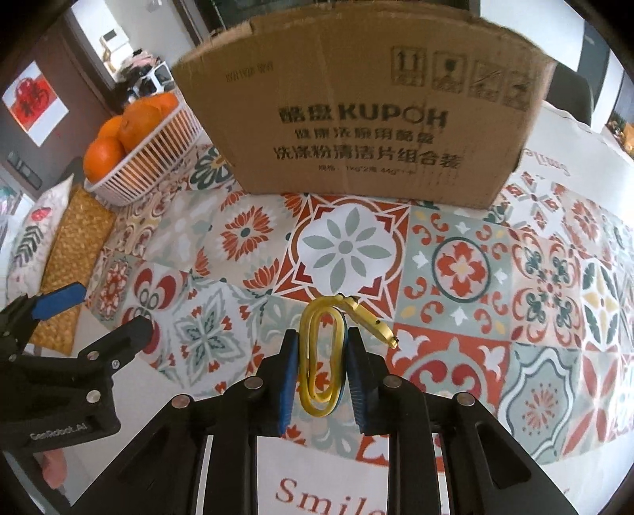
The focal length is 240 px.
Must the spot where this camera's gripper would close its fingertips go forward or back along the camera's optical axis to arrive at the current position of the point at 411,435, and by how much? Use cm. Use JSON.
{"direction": "back", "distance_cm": 8.0}

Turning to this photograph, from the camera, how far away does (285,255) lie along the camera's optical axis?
0.193 m

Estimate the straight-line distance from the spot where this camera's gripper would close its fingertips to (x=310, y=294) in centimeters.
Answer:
5.4

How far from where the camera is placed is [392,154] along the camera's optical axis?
15.0 centimetres

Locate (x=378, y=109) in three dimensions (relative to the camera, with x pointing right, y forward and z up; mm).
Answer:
(34, 117, 96)

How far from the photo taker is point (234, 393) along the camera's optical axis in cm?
6.8

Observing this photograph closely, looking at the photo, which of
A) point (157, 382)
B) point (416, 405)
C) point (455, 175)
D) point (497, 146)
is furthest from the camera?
point (157, 382)

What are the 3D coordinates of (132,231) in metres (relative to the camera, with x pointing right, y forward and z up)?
(-0.261, 0.261, 0.057)

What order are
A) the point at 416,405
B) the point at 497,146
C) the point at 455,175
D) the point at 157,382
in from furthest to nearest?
the point at 157,382, the point at 455,175, the point at 497,146, the point at 416,405

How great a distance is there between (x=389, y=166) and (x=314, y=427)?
190 millimetres

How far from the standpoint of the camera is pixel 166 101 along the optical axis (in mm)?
294

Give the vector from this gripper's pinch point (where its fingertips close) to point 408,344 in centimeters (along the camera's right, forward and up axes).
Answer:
(5.7, 2.1, -1.1)

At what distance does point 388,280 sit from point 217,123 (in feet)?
0.560

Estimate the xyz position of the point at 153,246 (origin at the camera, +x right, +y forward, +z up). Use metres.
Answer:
(-0.195, 0.236, 0.031)

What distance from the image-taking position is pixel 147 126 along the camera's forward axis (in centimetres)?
21.1

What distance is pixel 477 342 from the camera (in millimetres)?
140

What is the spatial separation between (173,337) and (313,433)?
0.476 feet

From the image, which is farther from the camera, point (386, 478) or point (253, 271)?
point (253, 271)

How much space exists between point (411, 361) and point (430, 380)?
19 mm

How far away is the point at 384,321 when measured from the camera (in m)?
0.160

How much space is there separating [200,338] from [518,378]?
25.1 cm

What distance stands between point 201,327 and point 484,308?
22.2 centimetres

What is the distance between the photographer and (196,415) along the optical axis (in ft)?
0.203

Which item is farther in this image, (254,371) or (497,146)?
(254,371)

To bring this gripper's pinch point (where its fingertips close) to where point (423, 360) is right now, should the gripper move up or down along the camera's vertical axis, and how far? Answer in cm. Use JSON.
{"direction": "down", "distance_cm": 2.2}

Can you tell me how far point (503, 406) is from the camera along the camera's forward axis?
116mm
